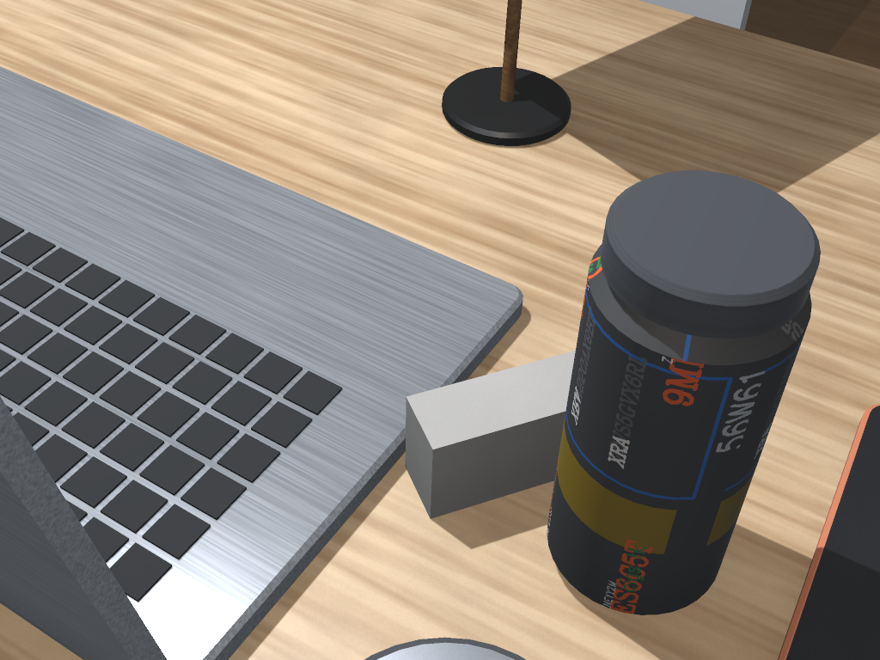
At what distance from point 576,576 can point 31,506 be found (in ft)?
0.620

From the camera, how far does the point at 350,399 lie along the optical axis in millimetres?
414

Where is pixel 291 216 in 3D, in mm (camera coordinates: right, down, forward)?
(-67, -51, 493)

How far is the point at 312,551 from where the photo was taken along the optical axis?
0.370m

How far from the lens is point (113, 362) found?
0.423m

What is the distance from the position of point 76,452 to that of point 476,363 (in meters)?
0.155

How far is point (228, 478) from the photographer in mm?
384

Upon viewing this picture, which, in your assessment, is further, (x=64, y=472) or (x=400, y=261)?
(x=400, y=261)

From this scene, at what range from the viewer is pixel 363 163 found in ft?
1.785

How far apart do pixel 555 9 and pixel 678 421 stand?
43.3 centimetres

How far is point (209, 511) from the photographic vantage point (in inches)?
14.71

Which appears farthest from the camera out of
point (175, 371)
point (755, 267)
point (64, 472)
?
point (175, 371)

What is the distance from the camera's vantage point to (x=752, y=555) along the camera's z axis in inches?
15.06

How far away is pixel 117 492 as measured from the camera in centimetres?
37.9

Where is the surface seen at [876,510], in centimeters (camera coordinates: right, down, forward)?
(15.5, 6.4, 38.8)

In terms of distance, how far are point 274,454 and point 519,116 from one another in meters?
0.252

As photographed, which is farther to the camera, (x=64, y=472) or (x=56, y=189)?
(x=56, y=189)
